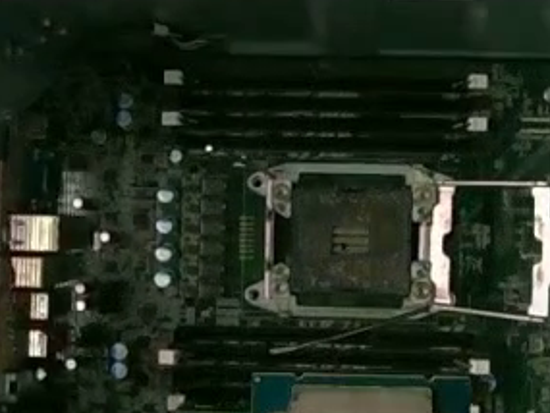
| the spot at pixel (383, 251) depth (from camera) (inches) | 14.8 |
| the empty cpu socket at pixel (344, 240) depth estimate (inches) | 14.9 |
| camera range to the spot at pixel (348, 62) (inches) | 14.9 |
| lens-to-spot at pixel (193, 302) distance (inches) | 15.2 |
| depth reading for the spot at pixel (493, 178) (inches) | 14.8 |
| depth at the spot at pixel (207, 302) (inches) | 15.2 |
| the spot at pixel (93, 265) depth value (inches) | 15.4 |
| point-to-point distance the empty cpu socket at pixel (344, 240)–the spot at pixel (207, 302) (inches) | 2.9 |
